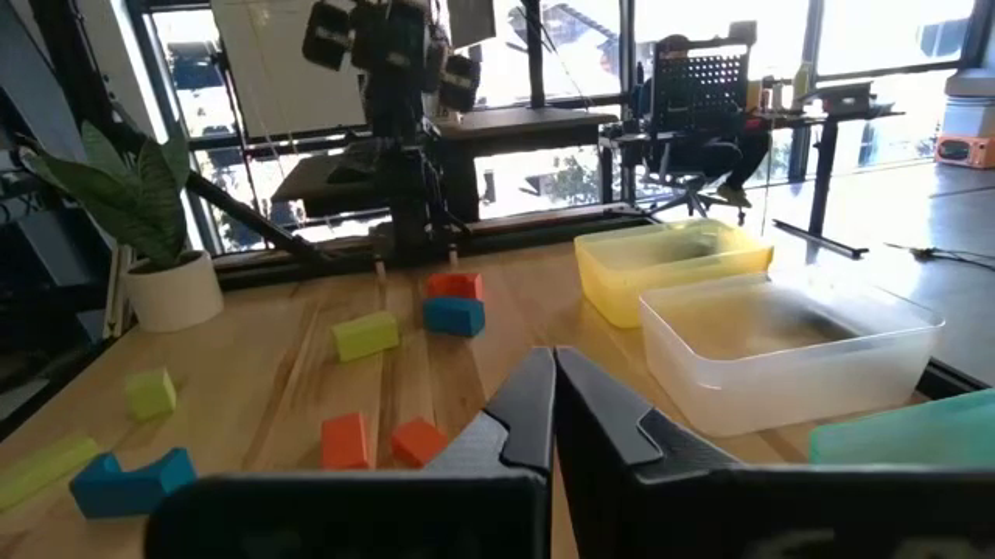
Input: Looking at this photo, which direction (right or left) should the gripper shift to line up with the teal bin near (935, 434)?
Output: right
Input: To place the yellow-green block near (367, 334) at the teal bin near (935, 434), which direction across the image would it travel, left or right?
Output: right
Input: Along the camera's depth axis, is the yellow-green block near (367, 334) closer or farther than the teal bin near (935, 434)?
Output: farther
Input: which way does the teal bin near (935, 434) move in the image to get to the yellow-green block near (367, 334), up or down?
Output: up
